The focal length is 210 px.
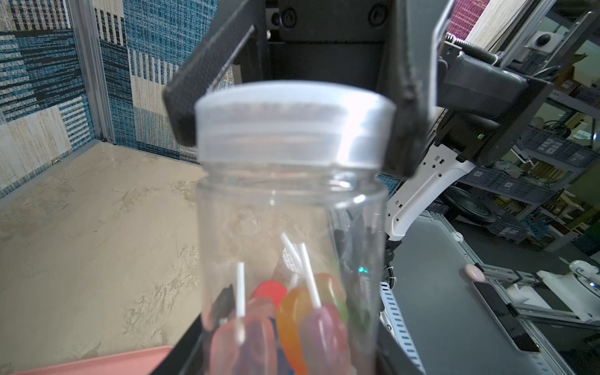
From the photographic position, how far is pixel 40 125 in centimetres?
46.4

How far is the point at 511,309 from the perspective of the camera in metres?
0.573

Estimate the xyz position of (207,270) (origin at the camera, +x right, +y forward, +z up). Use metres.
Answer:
(-0.024, 0.061, -0.024)

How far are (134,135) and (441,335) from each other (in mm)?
950

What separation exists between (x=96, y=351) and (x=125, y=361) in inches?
1.67

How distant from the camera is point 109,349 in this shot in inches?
11.59

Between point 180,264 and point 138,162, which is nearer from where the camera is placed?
point 180,264

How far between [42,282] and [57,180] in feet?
0.806

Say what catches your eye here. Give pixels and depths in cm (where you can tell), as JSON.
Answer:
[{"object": "clear plastic jar", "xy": [292, 233]}, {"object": "white lid", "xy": [292, 119]}, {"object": "candies", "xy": [292, 318], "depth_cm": 5.3}]

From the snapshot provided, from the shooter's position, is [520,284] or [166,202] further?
[520,284]

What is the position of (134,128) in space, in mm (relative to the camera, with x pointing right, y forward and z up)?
(-471, 639, 152)

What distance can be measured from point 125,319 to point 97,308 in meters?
0.046

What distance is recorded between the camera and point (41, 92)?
0.448 metres

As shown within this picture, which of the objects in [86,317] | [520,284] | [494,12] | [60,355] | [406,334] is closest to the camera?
[60,355]

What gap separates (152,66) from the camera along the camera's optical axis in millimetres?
546

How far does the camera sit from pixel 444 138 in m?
0.353

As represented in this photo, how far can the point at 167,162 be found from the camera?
2.058ft

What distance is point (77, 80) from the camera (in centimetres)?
52.4
